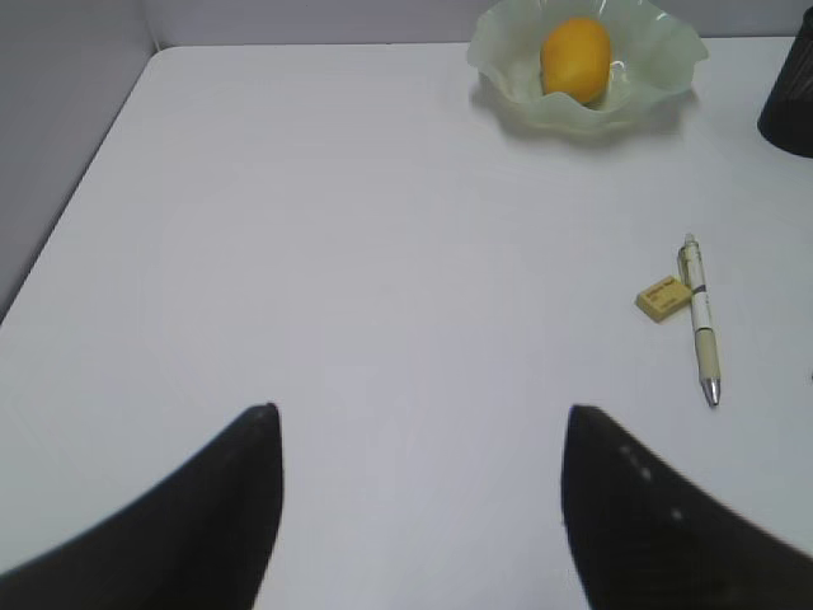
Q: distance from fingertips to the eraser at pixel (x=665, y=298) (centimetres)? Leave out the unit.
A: 35.5
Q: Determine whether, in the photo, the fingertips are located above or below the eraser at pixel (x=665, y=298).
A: below
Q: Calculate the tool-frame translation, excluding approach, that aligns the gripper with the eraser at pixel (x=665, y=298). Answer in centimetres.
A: 17.2 to the right, 9.0 down
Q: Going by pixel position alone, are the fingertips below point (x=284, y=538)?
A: no
